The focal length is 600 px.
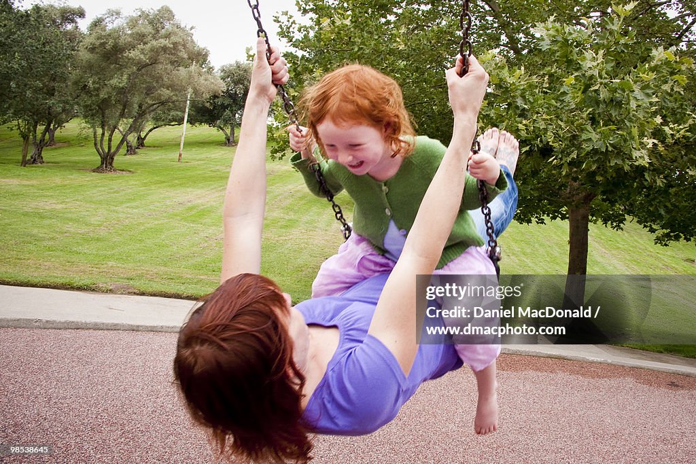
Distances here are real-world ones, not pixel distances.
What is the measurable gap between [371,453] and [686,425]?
317 cm

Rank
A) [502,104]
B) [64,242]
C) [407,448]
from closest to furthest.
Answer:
[407,448] < [502,104] < [64,242]

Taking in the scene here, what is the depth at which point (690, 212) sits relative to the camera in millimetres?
6996

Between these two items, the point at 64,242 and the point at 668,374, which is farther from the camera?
the point at 64,242

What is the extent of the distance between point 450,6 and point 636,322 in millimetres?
5317

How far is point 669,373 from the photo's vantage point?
6.75 metres

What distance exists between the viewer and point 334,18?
243 inches

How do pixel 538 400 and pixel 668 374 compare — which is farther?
pixel 668 374

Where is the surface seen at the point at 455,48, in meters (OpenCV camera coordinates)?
(1.31, -2.25, 7.30)

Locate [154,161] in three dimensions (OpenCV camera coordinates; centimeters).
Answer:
(-870, -318, 2681)

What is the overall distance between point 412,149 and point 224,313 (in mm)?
786

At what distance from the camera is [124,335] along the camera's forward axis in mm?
5980

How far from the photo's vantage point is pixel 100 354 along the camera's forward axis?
5.52 metres

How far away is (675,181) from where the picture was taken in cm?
611

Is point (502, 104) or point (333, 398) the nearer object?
point (333, 398)

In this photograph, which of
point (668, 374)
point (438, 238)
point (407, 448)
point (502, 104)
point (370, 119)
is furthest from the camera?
point (668, 374)

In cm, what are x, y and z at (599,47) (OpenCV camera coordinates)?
(208, -153, 493)

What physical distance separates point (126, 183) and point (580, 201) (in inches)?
611

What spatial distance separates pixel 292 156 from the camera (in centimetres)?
201

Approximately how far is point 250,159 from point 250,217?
0.51 ft

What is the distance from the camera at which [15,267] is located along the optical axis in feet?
29.5

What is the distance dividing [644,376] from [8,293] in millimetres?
7158

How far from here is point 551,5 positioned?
22.6 feet
